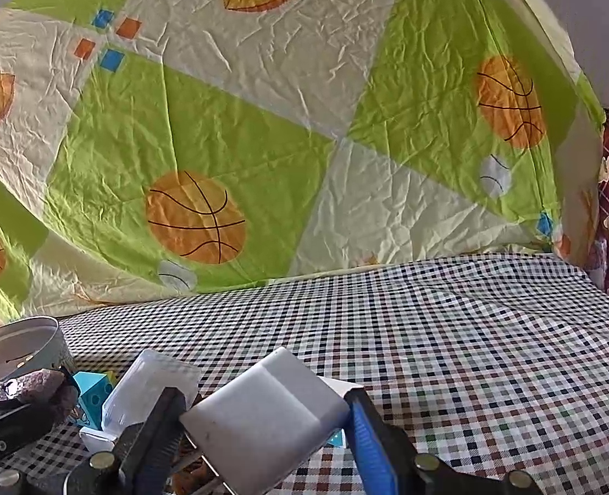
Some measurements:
distance from camera to the point at (16, 209) in mm?
Answer:
495 mm.
At what distance from the camera does the point at (239, 307) appear in mm?
Answer:
Approximately 463 mm.
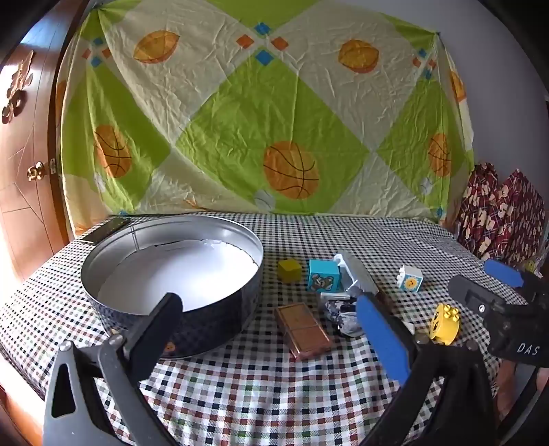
distance from camera to the point at (136, 143) in mm?
Answer:
451 mm.
At what distance from the camera does the point at (282, 370) appear in mm?
Answer:
Approximately 180 mm.
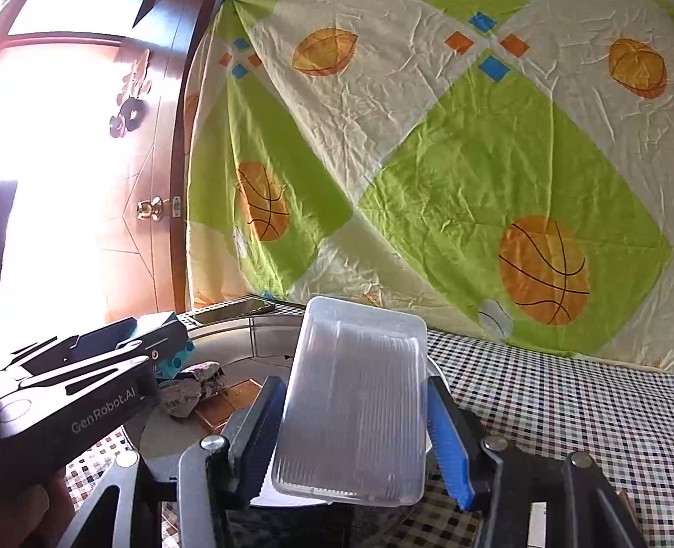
distance from camera to the point at (161, 128) in mm?
Answer:
677 mm.
At what distance from the camera does the point at (308, 354) appear in mm?
Answer:
Approximately 107 mm.
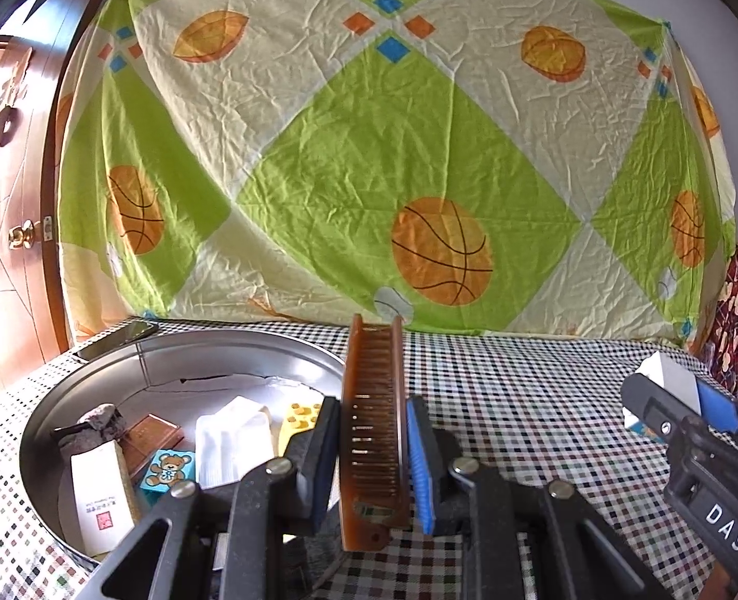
distance from camera to the point at (229, 219) in mm?
Answer:
449 mm.
At what distance from the camera does the point at (405, 319) appear in mm?
Answer:
Approximately 496 mm.
